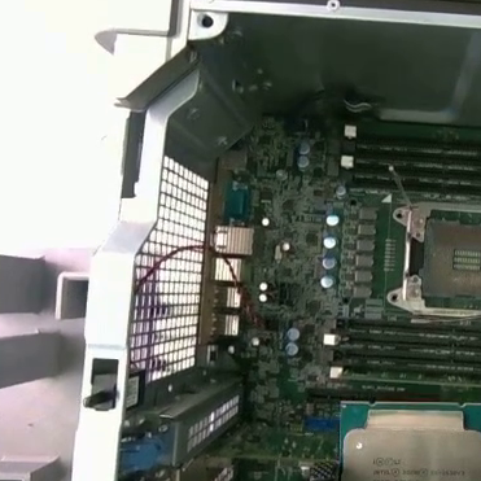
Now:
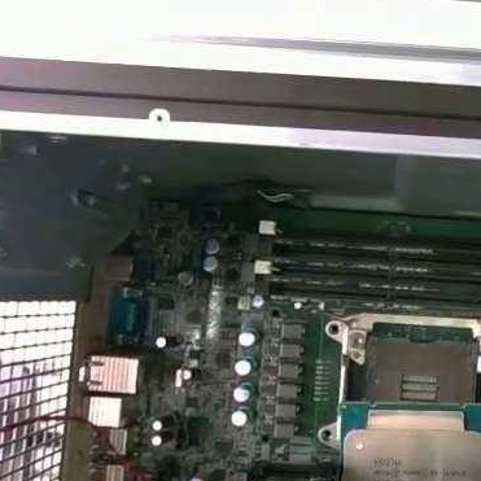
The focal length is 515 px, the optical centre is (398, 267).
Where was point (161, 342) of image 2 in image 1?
[265, 223]
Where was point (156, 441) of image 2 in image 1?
[262, 298]
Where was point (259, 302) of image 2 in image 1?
[342, 192]
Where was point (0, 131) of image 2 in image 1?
[229, 14]
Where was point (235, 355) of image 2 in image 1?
[321, 235]
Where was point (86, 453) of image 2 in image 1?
[211, 303]
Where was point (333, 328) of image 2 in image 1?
[399, 215]
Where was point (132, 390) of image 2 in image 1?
[249, 253]
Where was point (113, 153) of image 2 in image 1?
[265, 50]
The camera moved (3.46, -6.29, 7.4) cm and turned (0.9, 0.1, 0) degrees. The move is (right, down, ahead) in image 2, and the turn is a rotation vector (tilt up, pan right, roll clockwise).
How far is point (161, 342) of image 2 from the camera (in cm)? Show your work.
Match in image 1: (265, 223)
Lens distortion: small
With the camera's turn undone = (265, 223) rotated by (-0.9, -0.1, 0) degrees = (264, 231)
Disparity in y = 231 - 342 = -111 px
Pixels from centre = 231 - 267 = -36 px
Depth = (focal length × move down - pixels from centre × move ahead) / disparity = (515 × (-6.29) - (-36) × 7.4) / (-111) = (-3239.35 - (-266.4)) / (-111) = -2972.95 / (-111) = 26.8 cm
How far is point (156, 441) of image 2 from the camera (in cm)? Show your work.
Match in image 1: (262, 298)
Lens distortion: small
With the camera's turn undone = (262, 298) rotated by (-0.9, -0.1, 0) degrees = (261, 306)
Disparity in y = 306 - 441 = -135 px
Pixels from centre = 306 - 267 = 39 px
Depth = (focal length × move down - pixels from centre × move ahead) / disparity = (515 × (-6.29) - 39 × 7.4) / (-135) = (-3239.35 - 288.6) / (-135) = -3527.95 / (-135) = 26.1 cm
